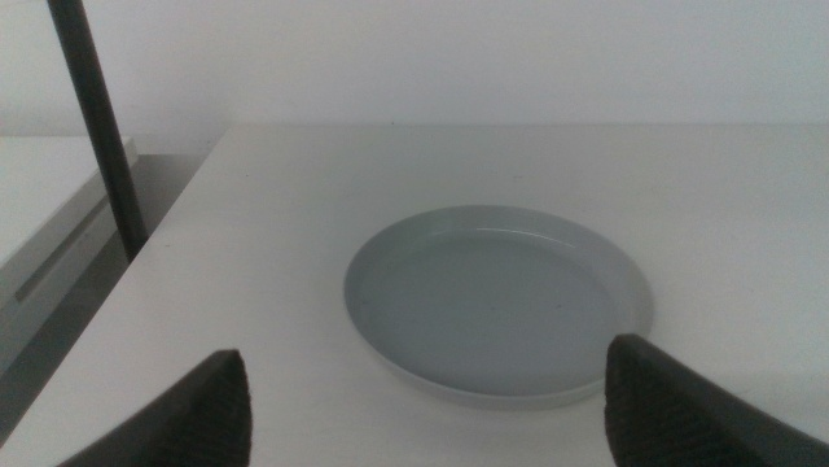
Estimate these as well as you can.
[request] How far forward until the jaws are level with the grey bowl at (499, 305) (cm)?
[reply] approximately 23.3 centimetres
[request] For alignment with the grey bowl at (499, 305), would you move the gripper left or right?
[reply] right
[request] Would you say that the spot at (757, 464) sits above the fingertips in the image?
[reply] no
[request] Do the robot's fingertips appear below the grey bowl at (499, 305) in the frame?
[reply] yes
